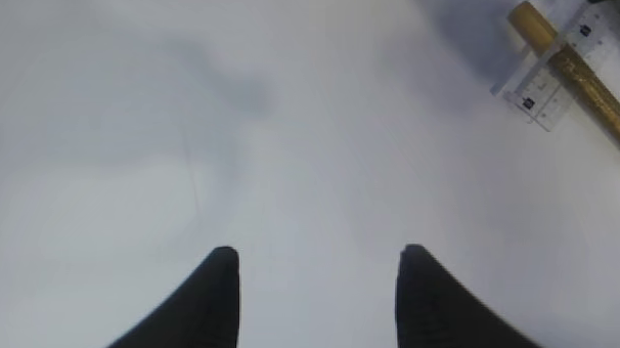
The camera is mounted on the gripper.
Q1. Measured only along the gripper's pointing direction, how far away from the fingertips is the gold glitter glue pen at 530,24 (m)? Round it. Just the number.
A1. 0.17

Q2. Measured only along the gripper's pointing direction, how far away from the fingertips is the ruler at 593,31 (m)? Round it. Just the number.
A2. 0.17

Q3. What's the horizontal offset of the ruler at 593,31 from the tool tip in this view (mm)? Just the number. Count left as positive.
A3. -147

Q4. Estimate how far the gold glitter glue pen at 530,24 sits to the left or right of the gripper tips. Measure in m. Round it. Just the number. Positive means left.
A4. -0.11

